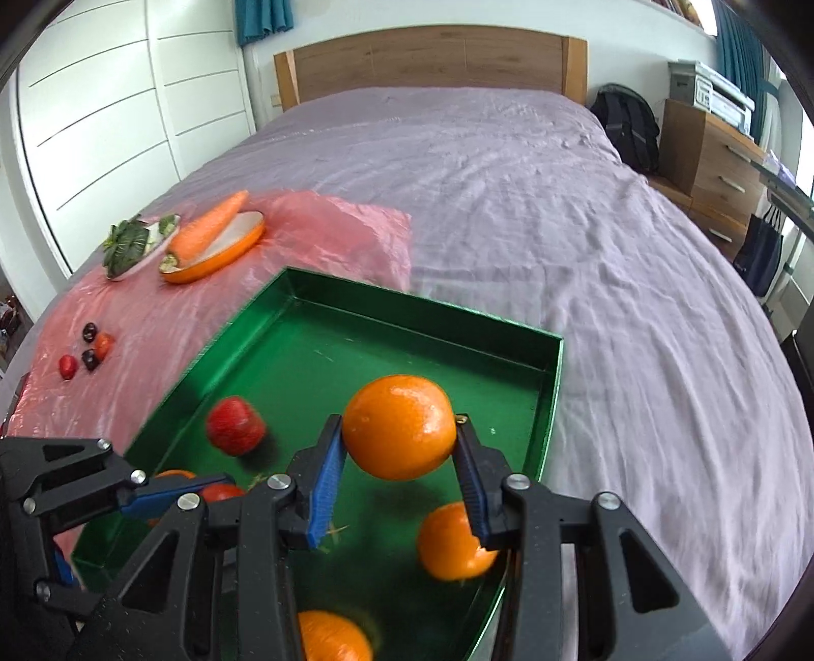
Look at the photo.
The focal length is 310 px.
Q: If the red fruit located at (235,427) is pushed straight away from the orange located at (400,432), which way does the red fruit located at (235,427) slide in the image, right or left?
A: left
Q: Is a leftward move in the image the correct choice for getting from the red fruit located at (235,427) to the orange located at (400,432)?
A: no
Q: Lowering the maximum range of a depth filter until one of the orange located at (400,432) or the red fruit located at (235,427) is dropped, which goes first?
A: the red fruit
